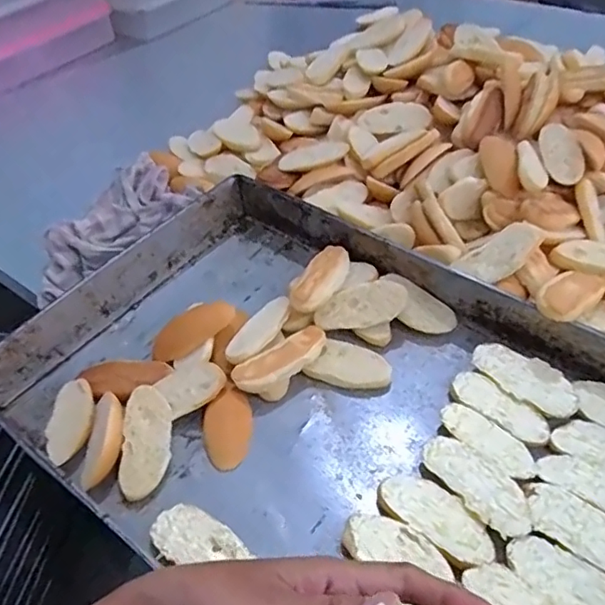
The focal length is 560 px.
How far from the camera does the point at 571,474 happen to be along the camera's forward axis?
0.437 meters

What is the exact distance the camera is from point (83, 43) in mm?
1097

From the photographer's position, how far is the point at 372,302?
0.549 meters

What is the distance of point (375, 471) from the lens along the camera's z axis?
46.8cm

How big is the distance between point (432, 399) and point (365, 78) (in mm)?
485

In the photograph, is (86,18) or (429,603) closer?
(429,603)

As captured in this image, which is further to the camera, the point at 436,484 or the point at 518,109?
the point at 518,109

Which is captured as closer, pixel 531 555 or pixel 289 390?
pixel 531 555

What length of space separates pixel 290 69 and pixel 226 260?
396 millimetres

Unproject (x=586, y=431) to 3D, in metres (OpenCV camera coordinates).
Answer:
(0.235, 0.107, 0.466)

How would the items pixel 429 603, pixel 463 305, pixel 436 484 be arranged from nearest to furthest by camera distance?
pixel 429 603 → pixel 436 484 → pixel 463 305

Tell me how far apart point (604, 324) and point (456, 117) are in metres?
0.340

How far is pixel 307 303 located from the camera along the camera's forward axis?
1.772 ft

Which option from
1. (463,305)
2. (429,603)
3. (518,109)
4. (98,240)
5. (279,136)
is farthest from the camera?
(279,136)

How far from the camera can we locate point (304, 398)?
522 millimetres

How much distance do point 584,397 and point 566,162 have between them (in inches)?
11.33

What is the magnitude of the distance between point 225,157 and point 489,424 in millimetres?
492

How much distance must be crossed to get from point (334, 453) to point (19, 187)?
3.388ft

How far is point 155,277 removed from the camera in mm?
622

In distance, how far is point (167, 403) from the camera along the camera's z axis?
501 mm

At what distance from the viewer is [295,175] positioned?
0.695 metres

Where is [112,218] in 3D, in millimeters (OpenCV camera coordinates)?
(-216, -95, 639)

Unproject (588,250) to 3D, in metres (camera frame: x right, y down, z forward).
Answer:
(0.292, -0.053, 0.574)
